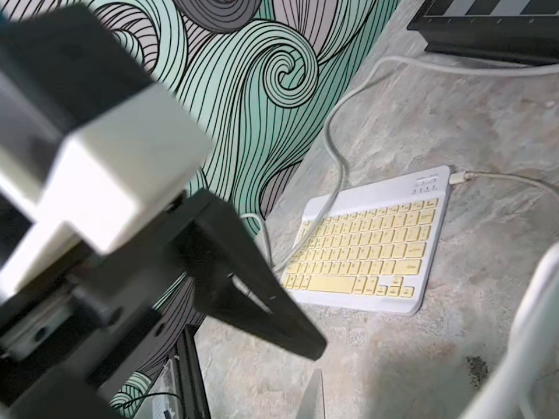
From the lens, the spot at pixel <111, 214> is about 0.108m away.
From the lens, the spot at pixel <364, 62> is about 0.678m away.
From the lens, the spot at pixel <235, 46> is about 0.671m away.
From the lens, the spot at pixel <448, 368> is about 0.289m away.
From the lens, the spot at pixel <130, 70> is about 0.117m away.
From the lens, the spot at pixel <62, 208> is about 0.115m away.
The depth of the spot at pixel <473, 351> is 0.280m.
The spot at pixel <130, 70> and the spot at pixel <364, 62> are 0.623m apart.
